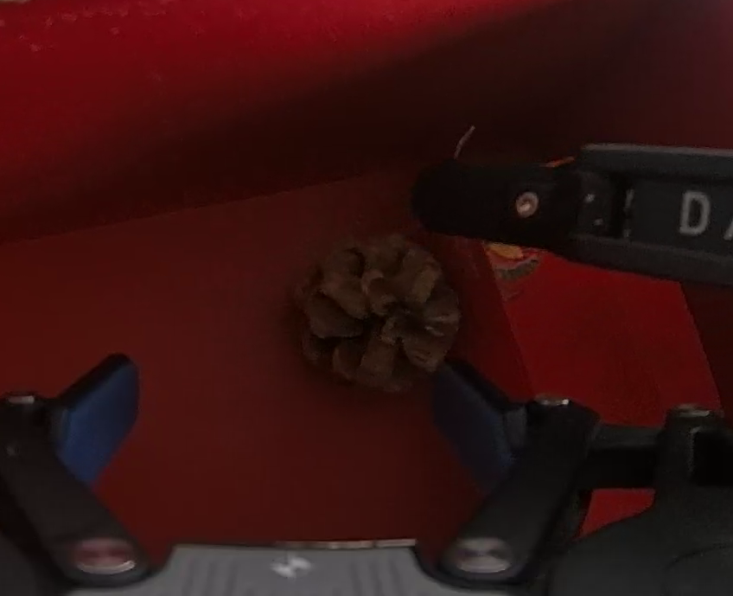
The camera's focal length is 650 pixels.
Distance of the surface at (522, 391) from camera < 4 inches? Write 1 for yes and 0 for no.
0
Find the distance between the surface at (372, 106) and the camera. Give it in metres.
roughly 0.192 metres
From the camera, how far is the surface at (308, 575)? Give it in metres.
roughly 0.061 metres
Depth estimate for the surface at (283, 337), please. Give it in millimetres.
roughly 223 millimetres
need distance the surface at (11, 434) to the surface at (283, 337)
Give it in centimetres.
roughly 14.2 centimetres
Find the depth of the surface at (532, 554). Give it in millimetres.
roughly 66 millimetres
